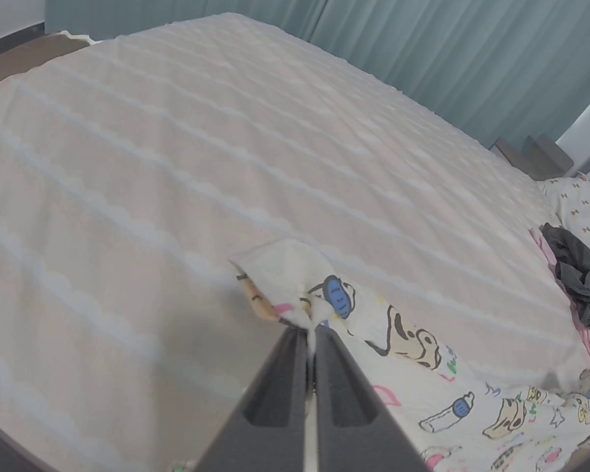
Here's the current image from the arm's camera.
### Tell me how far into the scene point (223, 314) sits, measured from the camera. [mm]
about 193 mm

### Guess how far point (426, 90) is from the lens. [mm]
about 1041 mm

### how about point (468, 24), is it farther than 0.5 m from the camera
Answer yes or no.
yes

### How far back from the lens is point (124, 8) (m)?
about 0.903 m

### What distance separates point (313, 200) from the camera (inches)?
about 12.0 in

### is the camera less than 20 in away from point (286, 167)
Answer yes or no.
yes

